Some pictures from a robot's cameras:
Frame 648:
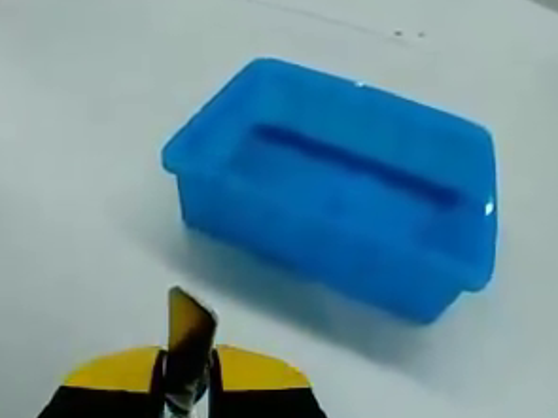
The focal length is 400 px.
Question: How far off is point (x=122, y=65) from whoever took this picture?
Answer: 34.4 cm

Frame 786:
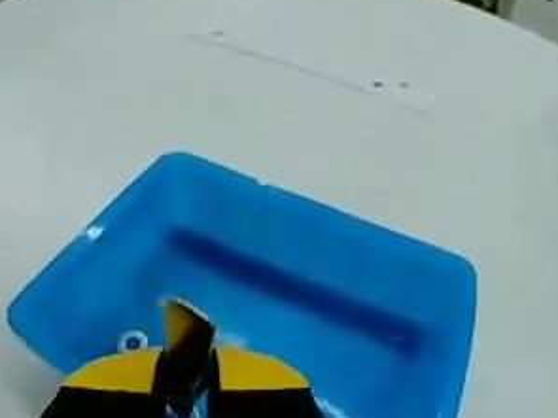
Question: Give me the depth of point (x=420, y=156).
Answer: 31.7 cm

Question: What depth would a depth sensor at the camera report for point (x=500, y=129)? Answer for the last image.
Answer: 36.7 cm

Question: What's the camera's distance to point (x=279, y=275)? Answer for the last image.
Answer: 21.3 cm

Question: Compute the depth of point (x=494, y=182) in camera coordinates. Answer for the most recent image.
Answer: 30.6 cm

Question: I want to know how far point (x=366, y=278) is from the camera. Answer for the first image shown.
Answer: 19.2 cm

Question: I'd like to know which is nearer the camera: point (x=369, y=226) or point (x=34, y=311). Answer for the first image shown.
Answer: Point (x=34, y=311)

